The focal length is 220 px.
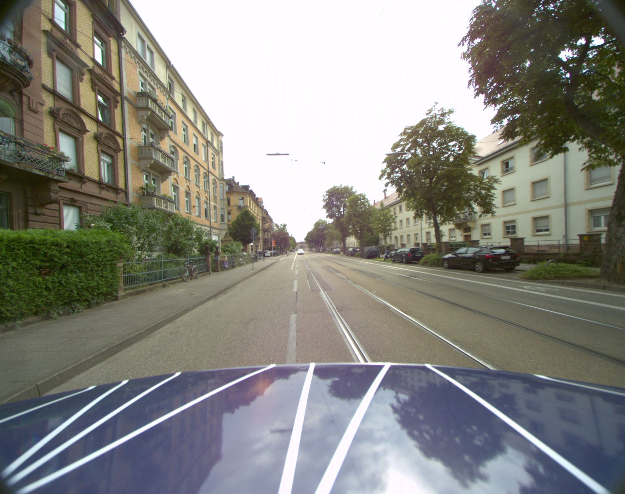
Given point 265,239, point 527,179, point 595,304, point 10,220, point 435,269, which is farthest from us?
point 265,239

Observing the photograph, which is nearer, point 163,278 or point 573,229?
point 163,278

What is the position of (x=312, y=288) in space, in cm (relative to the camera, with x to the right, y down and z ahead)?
(-1, 177, 953)

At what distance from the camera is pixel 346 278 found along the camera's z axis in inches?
458

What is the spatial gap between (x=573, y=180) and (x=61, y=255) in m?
27.9

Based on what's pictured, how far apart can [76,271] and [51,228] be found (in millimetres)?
8363

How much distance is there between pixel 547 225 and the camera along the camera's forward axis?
18310 mm

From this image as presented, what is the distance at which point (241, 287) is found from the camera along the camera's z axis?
1106 centimetres

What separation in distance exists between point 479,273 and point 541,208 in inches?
516

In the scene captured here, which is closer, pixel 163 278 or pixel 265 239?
pixel 163 278

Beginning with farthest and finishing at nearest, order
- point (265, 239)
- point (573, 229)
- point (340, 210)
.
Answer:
point (265, 239), point (340, 210), point (573, 229)

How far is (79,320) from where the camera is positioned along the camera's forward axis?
5.60 meters

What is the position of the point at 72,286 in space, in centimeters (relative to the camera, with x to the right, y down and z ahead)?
(-602, 100, 562)

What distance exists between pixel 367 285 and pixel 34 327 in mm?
9318

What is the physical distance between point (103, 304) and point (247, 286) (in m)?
5.35

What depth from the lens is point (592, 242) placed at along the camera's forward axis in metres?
10.8

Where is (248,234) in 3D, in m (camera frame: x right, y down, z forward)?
(-11.00, -2.09, 38.19)

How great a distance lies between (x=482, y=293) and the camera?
277 inches

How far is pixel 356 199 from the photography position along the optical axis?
35819mm

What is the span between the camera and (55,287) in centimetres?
530

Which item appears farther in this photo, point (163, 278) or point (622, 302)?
point (163, 278)

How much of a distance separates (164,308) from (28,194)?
9.56 meters

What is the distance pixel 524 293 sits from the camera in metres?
6.93
